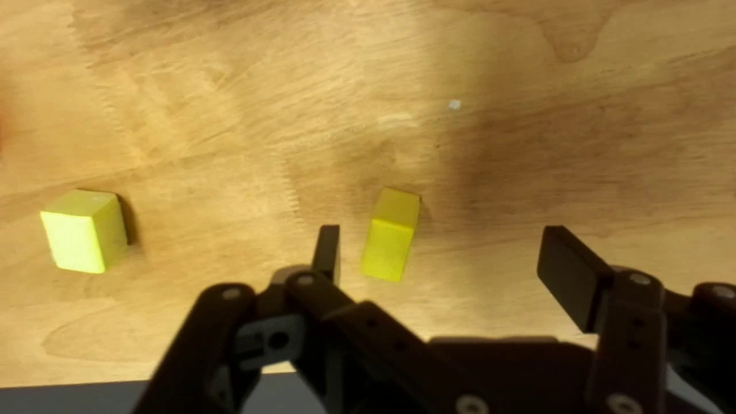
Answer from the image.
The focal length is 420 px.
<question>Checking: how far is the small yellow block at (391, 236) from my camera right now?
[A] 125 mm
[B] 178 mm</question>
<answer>B</answer>
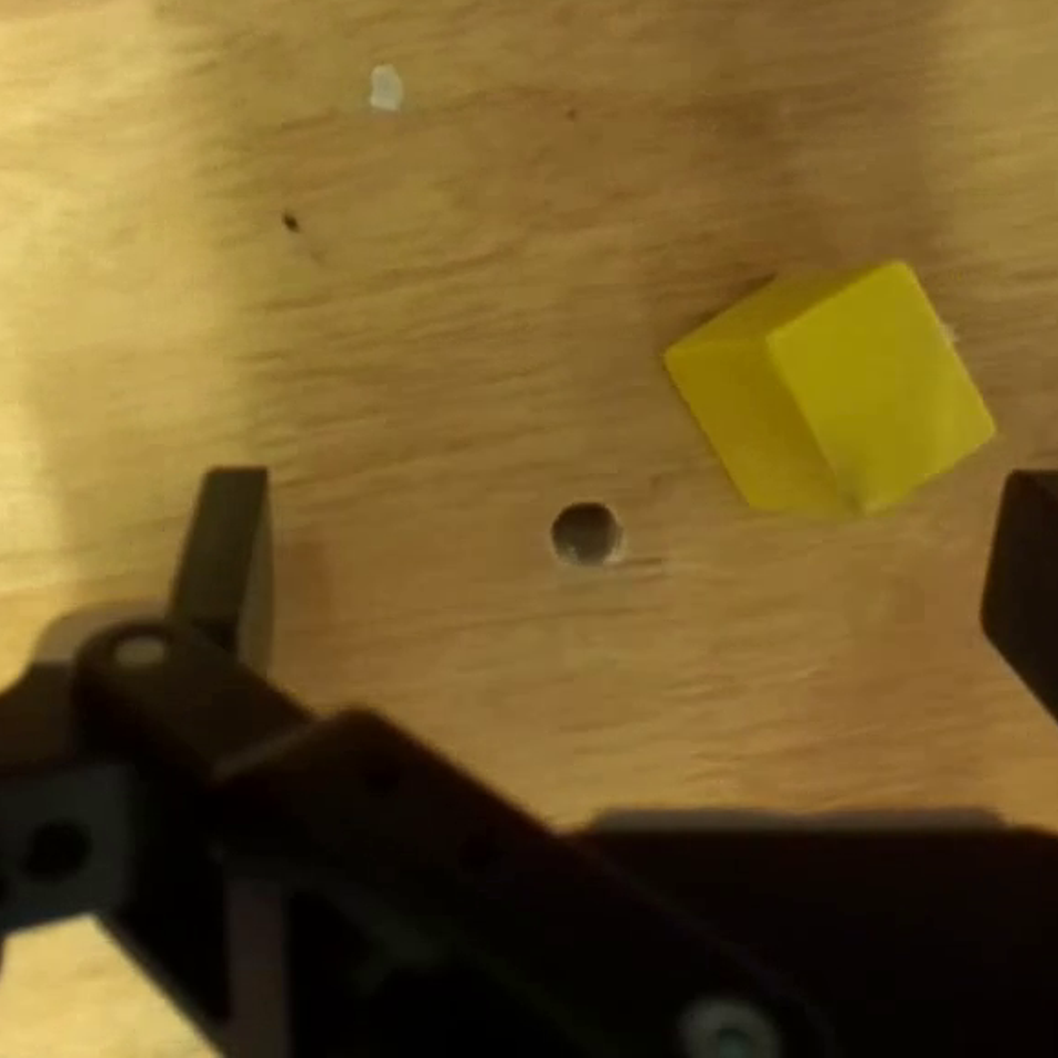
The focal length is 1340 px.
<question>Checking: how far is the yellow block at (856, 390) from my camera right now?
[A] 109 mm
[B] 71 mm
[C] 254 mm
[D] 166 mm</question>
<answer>D</answer>
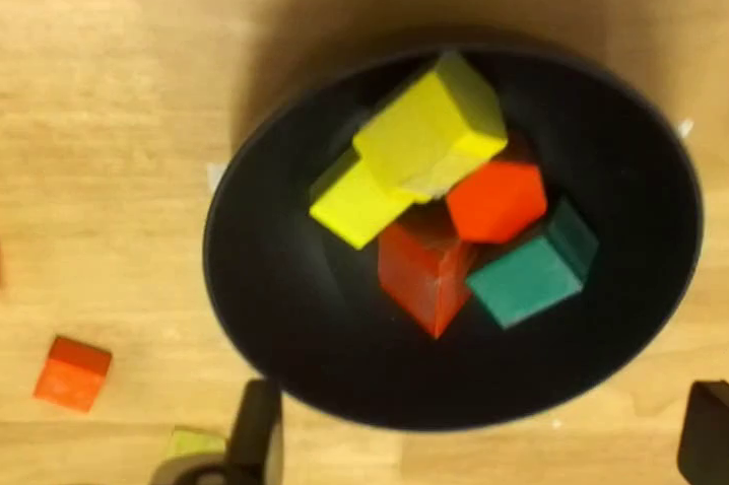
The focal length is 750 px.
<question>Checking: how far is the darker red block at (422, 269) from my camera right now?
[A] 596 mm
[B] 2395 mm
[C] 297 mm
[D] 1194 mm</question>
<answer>C</answer>
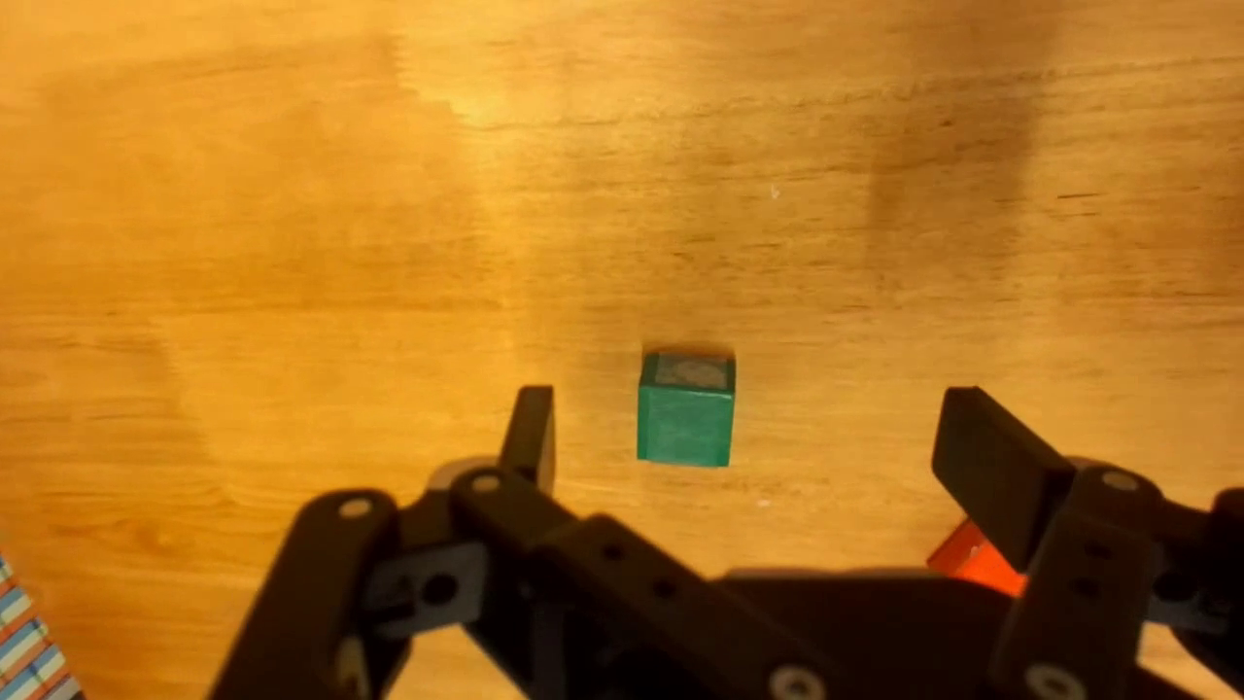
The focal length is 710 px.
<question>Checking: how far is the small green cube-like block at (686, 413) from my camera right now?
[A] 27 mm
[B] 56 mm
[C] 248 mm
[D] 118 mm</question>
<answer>C</answer>
